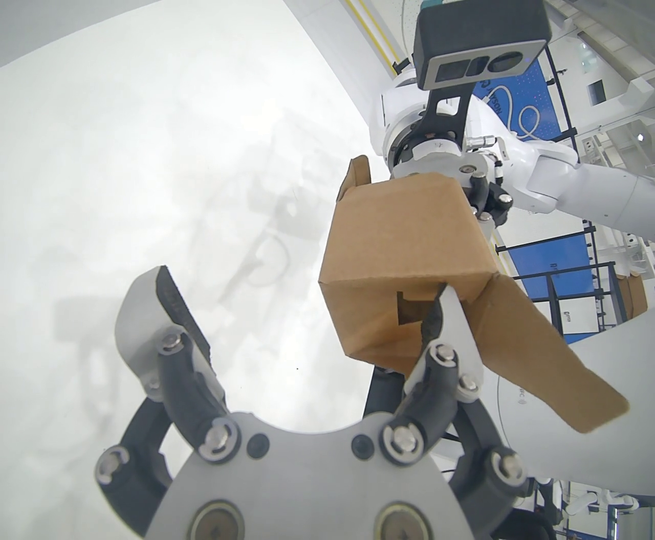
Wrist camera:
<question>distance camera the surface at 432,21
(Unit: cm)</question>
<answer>11.6 cm</answer>
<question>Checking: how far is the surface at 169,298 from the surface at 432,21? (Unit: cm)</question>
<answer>18.5 cm</answer>
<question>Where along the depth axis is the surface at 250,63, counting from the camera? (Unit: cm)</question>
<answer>36.7 cm</answer>
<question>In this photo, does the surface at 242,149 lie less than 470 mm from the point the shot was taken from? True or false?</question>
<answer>true</answer>
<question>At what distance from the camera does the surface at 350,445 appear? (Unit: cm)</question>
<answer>5.5 cm</answer>
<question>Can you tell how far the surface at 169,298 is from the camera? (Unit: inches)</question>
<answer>3.8 in</answer>
